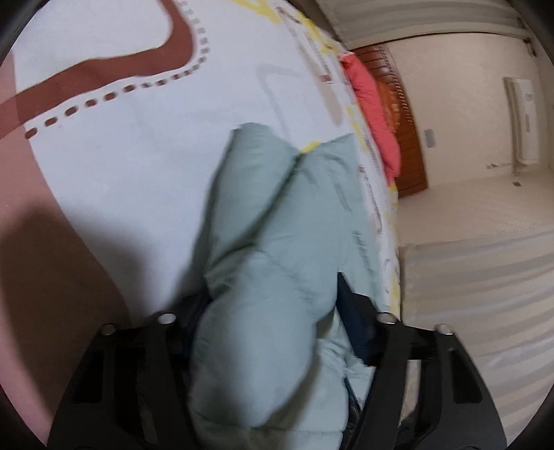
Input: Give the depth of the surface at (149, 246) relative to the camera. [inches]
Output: 3.4 inches
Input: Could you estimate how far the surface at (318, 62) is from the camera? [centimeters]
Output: 43.2 centimeters
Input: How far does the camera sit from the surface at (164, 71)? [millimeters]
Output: 92 millimeters
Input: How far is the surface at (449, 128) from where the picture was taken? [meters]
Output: 1.258 meters
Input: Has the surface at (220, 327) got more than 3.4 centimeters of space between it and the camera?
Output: Yes
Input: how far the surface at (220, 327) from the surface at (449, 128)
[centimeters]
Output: 210.2 centimeters
